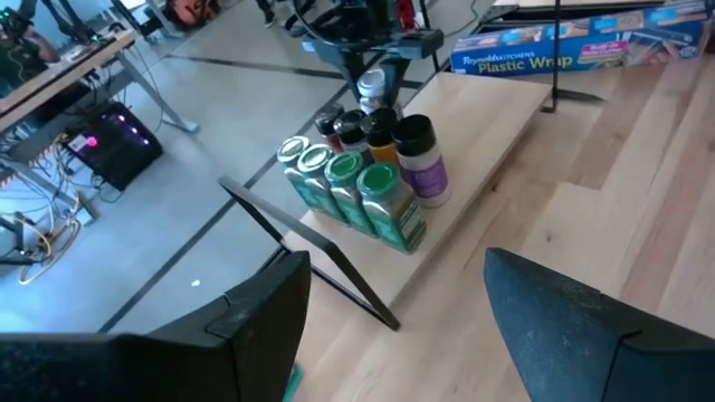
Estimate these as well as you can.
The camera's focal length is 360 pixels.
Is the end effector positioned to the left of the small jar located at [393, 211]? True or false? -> True
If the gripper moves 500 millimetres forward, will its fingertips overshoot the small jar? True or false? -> True
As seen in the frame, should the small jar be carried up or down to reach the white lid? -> up
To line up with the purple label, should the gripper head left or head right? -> right
